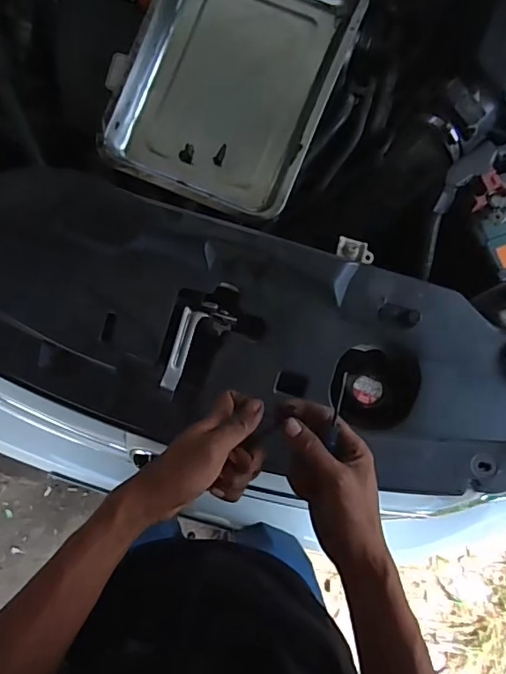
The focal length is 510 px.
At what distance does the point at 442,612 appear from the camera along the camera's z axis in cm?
151.6

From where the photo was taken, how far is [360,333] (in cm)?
62.0

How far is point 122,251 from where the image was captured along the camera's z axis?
59.5 centimetres

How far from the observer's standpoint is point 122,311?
1.965ft

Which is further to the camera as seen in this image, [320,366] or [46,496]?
[46,496]

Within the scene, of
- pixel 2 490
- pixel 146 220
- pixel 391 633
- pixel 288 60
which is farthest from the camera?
pixel 2 490

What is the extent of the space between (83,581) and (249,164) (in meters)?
0.57

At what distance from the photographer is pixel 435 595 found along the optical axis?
1.52 metres

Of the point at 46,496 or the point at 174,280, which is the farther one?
the point at 46,496

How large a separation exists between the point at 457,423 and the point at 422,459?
2.40 inches

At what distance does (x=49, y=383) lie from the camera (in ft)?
2.06

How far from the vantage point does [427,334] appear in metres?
0.61

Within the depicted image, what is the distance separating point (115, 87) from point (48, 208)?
0.20 metres

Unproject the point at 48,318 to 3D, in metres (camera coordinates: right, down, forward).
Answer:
(-0.250, -0.022, 0.604)

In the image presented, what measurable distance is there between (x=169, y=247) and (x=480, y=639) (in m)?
1.55

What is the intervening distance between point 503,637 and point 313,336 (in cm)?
142.8

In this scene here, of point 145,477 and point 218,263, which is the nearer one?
point 145,477

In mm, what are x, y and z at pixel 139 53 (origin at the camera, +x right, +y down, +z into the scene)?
(-151, -374, 677)

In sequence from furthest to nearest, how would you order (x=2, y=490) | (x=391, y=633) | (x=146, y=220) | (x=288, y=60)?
(x=2, y=490), (x=288, y=60), (x=146, y=220), (x=391, y=633)

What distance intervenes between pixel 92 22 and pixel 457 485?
800mm

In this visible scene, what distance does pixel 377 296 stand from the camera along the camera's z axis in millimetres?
616

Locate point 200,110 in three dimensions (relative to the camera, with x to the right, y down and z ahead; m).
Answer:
(-0.075, -0.316, 0.721)

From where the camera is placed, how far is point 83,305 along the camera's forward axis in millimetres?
602
